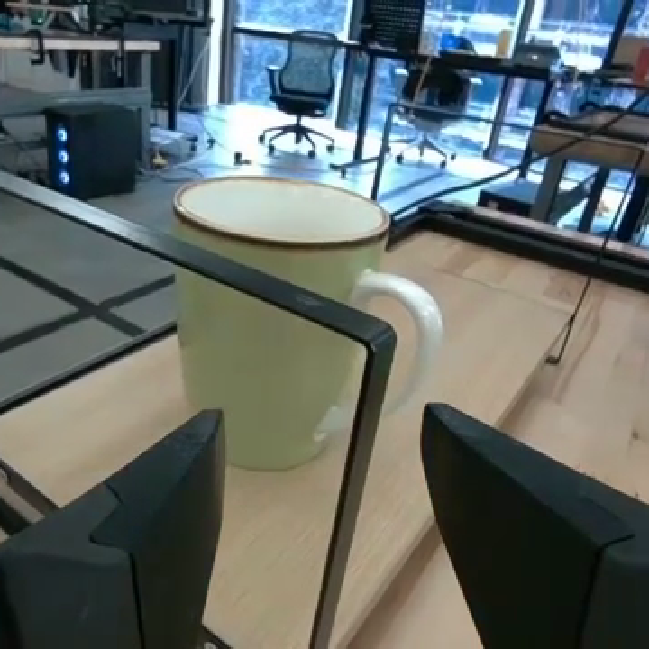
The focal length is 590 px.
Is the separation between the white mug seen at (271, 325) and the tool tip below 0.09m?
No.

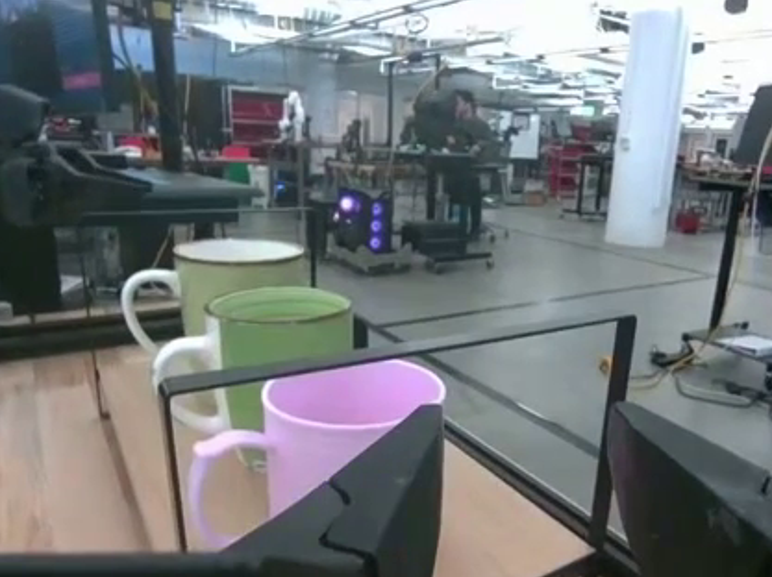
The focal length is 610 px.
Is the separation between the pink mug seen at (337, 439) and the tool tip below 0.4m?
Yes.

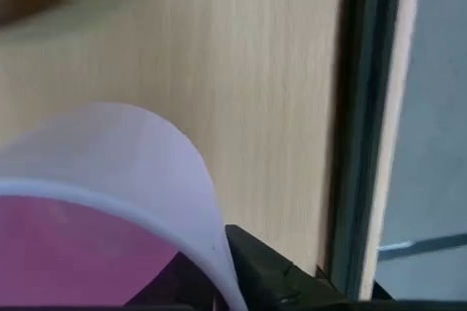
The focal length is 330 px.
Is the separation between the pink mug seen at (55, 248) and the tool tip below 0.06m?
No.

